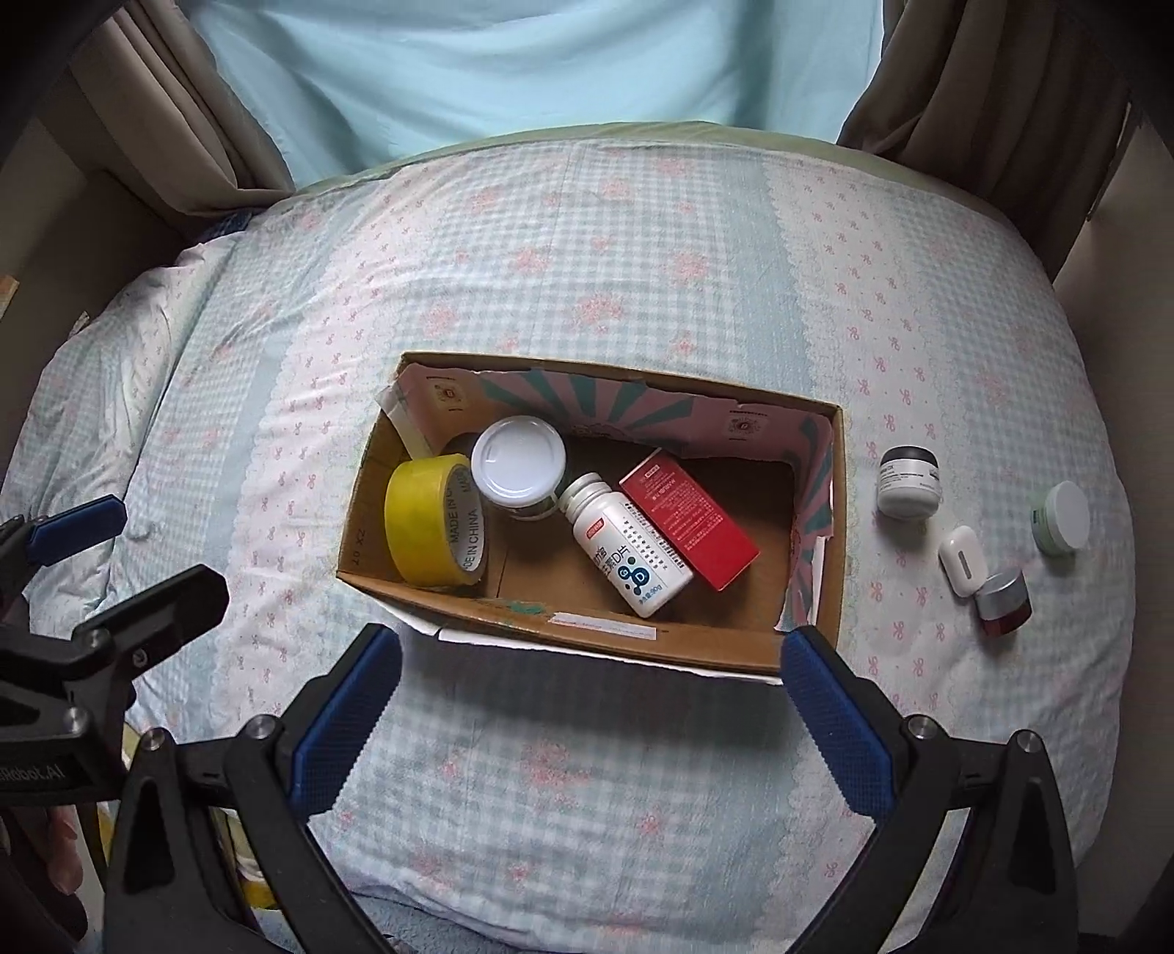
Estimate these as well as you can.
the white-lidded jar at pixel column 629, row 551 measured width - 0.05 m.
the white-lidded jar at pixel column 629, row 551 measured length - 0.11 m.
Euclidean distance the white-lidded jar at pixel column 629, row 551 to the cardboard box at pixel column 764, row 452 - 0.13 m.
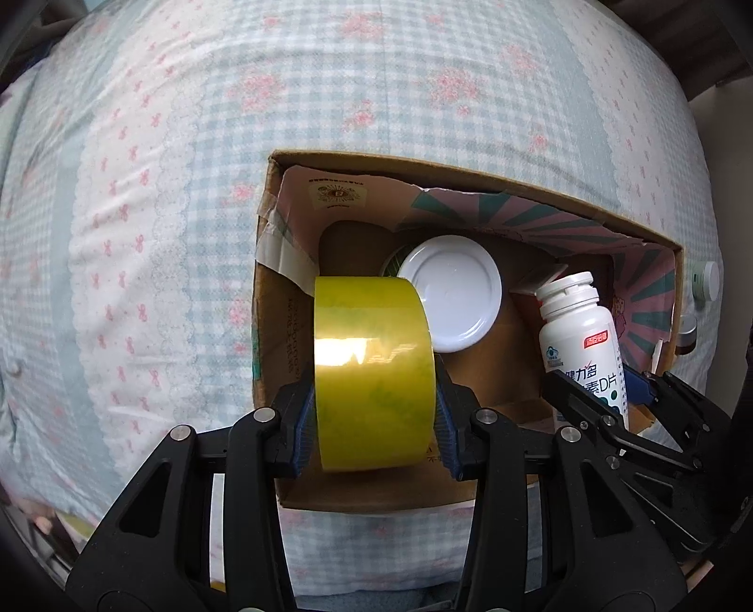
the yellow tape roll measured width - 0.04 m.
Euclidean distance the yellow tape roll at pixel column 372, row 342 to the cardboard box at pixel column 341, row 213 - 0.11 m.
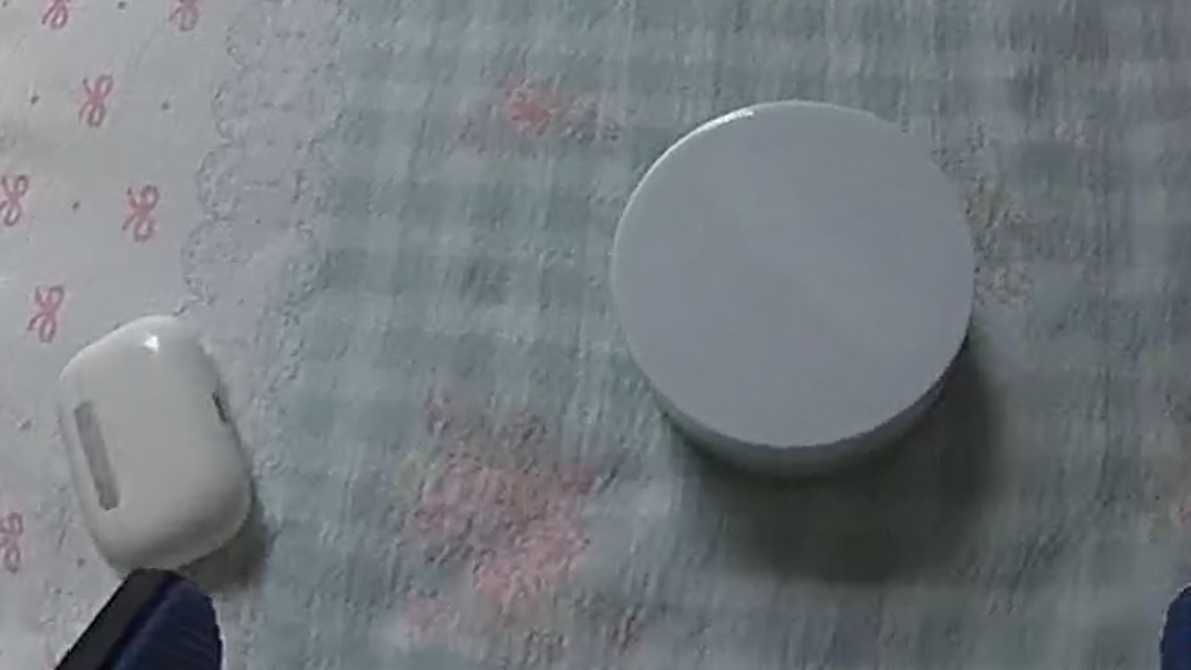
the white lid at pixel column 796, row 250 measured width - 0.07 m.
